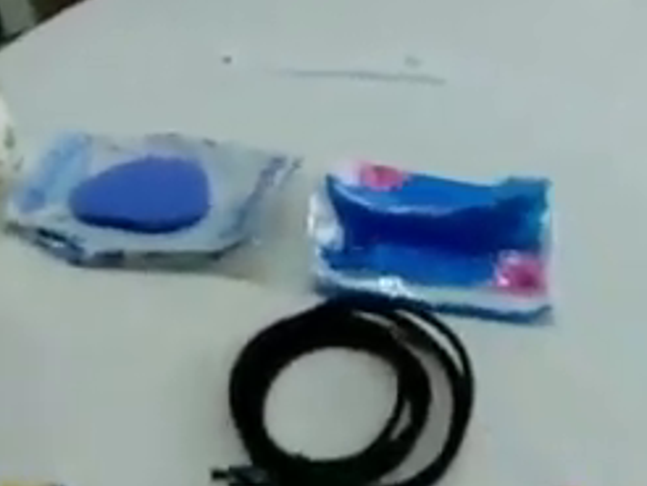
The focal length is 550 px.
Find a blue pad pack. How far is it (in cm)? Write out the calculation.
Position in the image: (461, 248)
Opposite edges: (309, 232), (551, 251)
Size in the image = sqrt((551 - 309)**2 + (251 - 232)**2) = 243 px
True size ~ 13.6 cm
Distance from the camera = focal length * true size / size in the image = 550 * 13.6 / 243 = 30.8 cm
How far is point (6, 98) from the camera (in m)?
0.61
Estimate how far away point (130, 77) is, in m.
0.58
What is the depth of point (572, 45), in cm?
53.3
